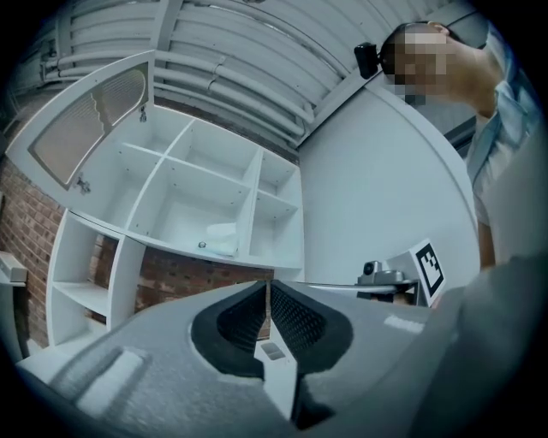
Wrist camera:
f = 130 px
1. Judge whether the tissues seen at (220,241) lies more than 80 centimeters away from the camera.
Nope
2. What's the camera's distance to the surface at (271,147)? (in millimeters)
Roughly 1309 millimeters from the viewpoint.
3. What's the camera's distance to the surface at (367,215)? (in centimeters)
Somewhere near 71.3 centimeters.
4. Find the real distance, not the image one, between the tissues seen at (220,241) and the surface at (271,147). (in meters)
They're about 1.233 meters apart.
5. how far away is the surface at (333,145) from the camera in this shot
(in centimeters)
Its depth is about 109.1 centimeters.
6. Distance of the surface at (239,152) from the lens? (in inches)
I'd estimate 29.4 inches.
